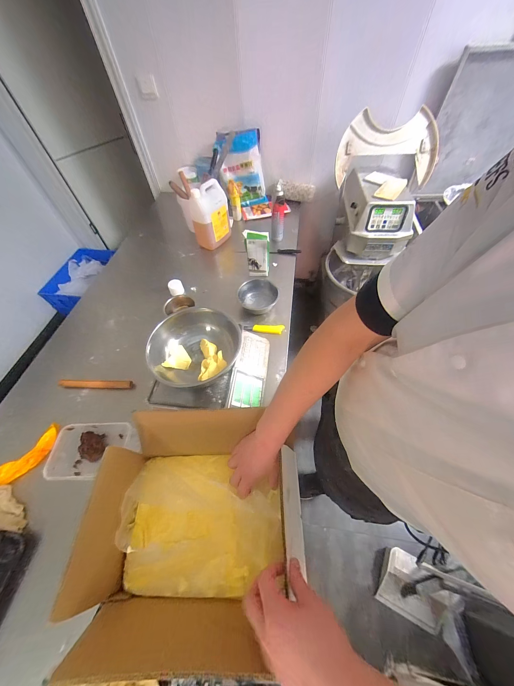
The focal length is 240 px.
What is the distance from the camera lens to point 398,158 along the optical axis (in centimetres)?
129.8

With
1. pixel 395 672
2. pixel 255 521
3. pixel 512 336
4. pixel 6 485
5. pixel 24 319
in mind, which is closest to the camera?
pixel 512 336

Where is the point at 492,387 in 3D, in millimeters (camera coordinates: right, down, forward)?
(182, 34, 182)

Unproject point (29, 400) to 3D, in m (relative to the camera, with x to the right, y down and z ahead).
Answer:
(-0.765, 0.194, 0.794)

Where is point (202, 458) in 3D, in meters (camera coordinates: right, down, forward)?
(-0.140, 0.294, 0.599)

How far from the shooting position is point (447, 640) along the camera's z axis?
39.32 inches

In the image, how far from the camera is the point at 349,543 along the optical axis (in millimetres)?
1256

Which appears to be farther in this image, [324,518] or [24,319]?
[24,319]

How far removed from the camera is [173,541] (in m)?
0.52

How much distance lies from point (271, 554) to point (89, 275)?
2.43m

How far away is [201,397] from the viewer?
2.355ft

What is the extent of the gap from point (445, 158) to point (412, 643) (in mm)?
2617

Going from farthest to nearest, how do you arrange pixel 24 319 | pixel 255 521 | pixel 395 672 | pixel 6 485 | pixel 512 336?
pixel 24 319, pixel 395 672, pixel 6 485, pixel 255 521, pixel 512 336

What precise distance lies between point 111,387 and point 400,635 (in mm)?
1807

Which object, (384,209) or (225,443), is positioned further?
(384,209)

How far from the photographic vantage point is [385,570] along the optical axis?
114.3cm

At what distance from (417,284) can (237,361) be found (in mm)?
620

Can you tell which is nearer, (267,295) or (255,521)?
(255,521)

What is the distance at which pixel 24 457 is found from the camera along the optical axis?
0.72 m

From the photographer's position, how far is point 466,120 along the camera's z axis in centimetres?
124.4

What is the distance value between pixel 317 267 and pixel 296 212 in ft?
2.38

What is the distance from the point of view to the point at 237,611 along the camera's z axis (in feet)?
1.38

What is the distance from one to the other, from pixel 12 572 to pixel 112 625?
42.3 centimetres
